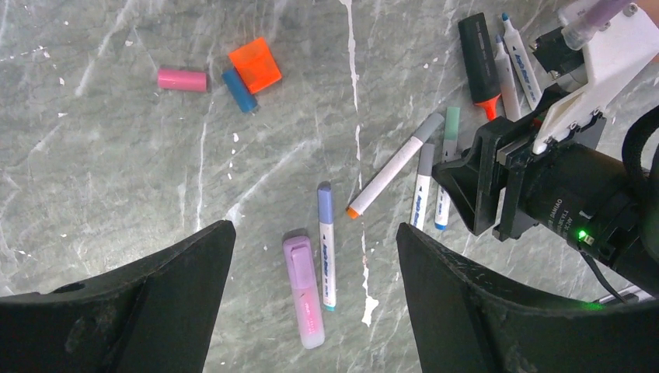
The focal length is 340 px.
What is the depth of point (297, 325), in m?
0.325
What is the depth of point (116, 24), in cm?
20.8
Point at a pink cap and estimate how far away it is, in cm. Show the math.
Position in the image: (183, 80)
Edge pixels: (158, 78), (206, 82)
Apparent size = √((206 - 158)² + (82 - 78)²) = 48 px
True size ≈ 3.0 cm
Distance = focal length · true size / apparent size = 340 · 3.0 / 48 = 21.2 cm
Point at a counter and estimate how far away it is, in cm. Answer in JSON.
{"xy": [117, 179], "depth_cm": 23.4}
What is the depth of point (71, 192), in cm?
22.7
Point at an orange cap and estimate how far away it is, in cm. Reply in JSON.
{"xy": [255, 64], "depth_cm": 23.1}
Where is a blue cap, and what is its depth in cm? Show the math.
Position in the image: (238, 80)
Edge pixels: (227, 69), (251, 110)
Apparent size = √((251 - 227)² + (110 - 69)²) = 48 px
True size ≈ 3.2 cm
Distance = focal length · true size / apparent size = 340 · 3.2 / 48 = 22.7 cm
